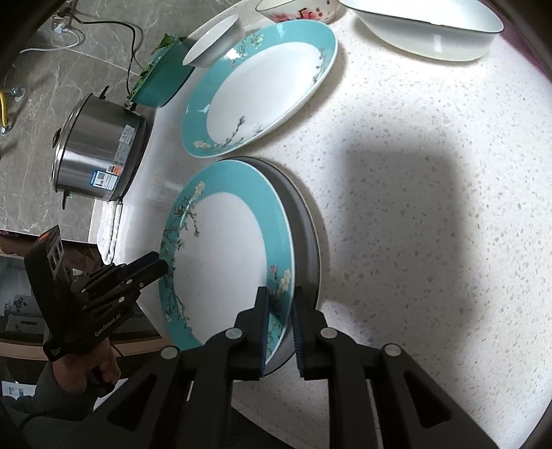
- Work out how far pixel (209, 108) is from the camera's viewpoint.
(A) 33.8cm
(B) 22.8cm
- B
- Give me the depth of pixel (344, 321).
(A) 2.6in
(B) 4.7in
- B
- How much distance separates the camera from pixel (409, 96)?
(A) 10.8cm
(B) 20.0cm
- A
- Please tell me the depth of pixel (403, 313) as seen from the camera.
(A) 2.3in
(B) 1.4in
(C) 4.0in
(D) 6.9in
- C
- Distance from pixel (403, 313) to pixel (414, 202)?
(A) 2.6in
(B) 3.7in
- A
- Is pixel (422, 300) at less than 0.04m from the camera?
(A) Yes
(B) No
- B
